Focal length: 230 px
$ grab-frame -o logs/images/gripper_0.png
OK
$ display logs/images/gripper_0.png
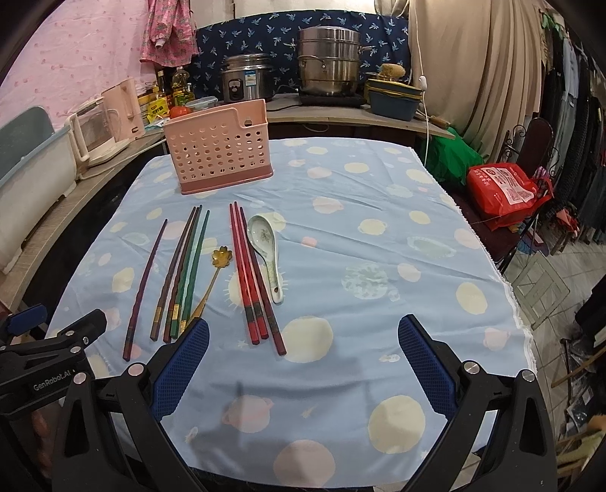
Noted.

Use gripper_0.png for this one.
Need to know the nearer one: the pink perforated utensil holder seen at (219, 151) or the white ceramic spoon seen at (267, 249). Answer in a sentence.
The pink perforated utensil holder seen at (219, 151) and the white ceramic spoon seen at (267, 249) differ in depth, and the closer of them is the white ceramic spoon.

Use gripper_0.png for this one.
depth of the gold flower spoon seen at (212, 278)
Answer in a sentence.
Judging by eye, the gold flower spoon seen at (212, 278) is 25.9 cm from the camera.

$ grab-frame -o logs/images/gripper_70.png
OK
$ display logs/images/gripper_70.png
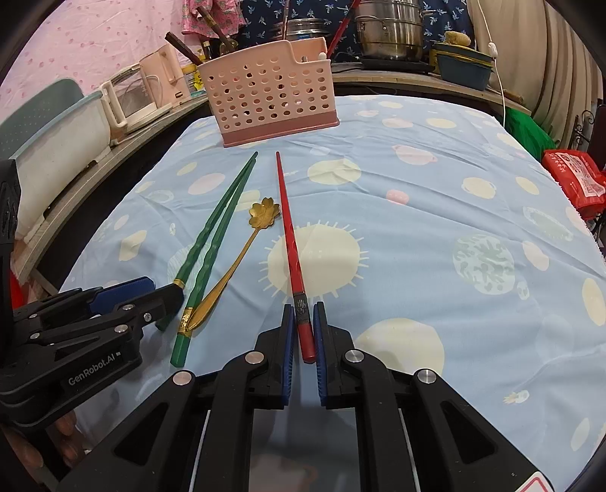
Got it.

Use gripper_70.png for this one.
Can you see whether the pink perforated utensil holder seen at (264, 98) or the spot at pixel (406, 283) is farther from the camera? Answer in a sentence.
Depth comparison of the pink perforated utensil holder seen at (264, 98) and the spot at pixel (406, 283): the farther is the pink perforated utensil holder seen at (264, 98).

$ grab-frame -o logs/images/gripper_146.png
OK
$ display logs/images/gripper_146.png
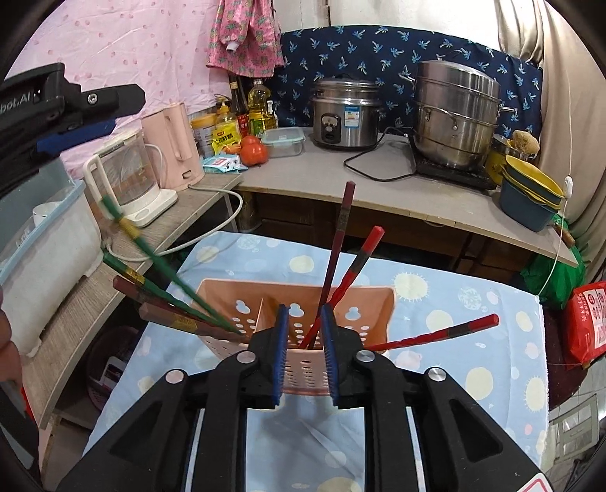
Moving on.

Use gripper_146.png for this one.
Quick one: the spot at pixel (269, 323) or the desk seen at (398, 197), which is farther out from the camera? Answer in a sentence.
Checking the desk seen at (398, 197) against the spot at pixel (269, 323), the farther from the camera turns out to be the desk seen at (398, 197).

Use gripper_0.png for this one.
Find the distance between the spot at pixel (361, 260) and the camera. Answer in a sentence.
The z-distance from the camera to the spot at pixel (361, 260) is 27.3 cm.

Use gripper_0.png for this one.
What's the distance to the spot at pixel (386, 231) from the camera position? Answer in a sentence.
The camera sees the spot at pixel (386, 231) at a depth of 30.9 cm.

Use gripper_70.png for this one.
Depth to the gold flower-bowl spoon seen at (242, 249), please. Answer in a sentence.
The depth of the gold flower-bowl spoon seen at (242, 249) is 17.0 cm.

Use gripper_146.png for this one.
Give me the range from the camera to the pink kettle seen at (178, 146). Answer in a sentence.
The pink kettle seen at (178, 146) sits 47.6 cm from the camera.

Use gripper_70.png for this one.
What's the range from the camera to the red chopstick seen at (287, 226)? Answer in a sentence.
Measured from the camera, the red chopstick seen at (287, 226) is 17.1 cm away.

